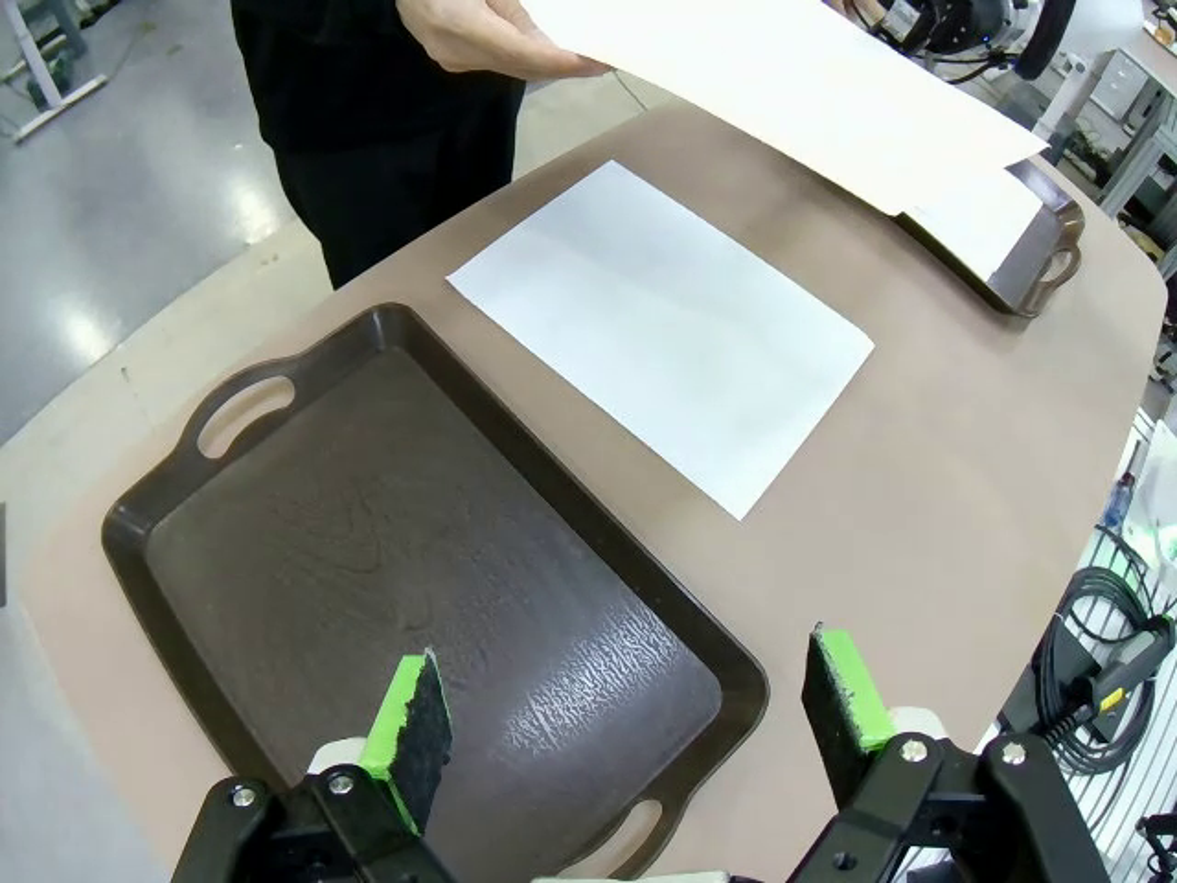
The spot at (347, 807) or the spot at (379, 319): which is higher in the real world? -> the spot at (347, 807)
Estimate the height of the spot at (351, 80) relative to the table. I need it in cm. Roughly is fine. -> 6 cm
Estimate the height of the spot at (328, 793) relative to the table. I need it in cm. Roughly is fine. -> 32 cm
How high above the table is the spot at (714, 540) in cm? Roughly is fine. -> 0 cm
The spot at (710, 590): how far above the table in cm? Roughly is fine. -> 0 cm
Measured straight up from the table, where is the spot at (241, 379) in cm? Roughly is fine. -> 3 cm
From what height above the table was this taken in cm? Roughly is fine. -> 42 cm
